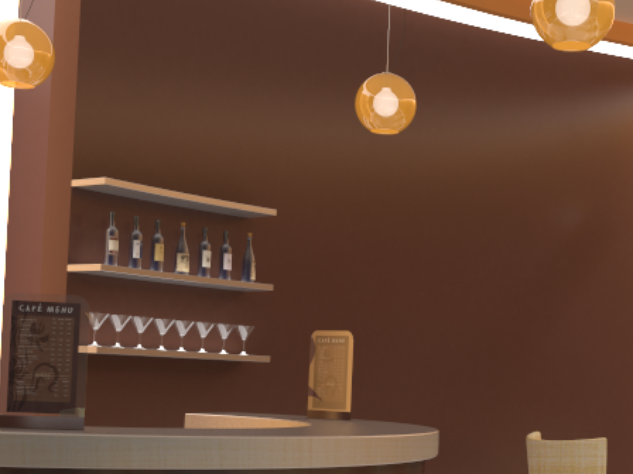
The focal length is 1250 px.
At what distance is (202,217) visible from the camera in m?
7.43

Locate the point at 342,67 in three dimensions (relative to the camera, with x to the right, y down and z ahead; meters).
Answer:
(0.18, -1.09, 8.21)

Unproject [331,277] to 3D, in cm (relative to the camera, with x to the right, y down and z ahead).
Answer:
(10, 26, 805)

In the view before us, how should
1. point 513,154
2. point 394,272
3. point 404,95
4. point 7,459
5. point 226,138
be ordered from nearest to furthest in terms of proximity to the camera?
point 7,459, point 404,95, point 226,138, point 394,272, point 513,154

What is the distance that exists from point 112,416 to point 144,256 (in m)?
0.91

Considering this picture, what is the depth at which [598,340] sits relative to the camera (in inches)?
358

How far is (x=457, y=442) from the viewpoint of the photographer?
8.50 m

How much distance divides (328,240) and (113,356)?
69.3 inches

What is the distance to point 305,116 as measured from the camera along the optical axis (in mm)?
8011

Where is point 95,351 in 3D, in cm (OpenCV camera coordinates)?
(-112, 59, 649)

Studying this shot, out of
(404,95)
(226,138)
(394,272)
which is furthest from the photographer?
(394,272)

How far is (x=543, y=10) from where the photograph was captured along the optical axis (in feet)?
14.4

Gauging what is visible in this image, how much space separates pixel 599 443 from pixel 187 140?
115 inches

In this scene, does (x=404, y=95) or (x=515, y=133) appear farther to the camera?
(x=515, y=133)

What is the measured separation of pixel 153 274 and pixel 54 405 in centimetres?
292

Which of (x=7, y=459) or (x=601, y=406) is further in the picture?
(x=601, y=406)

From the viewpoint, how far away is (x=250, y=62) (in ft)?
25.4

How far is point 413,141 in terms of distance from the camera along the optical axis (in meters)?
8.51

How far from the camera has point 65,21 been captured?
691cm

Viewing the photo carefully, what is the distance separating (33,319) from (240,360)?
3367 millimetres

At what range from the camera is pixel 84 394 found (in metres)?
3.93

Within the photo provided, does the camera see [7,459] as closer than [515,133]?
Yes

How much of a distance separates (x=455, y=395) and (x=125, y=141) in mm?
2953
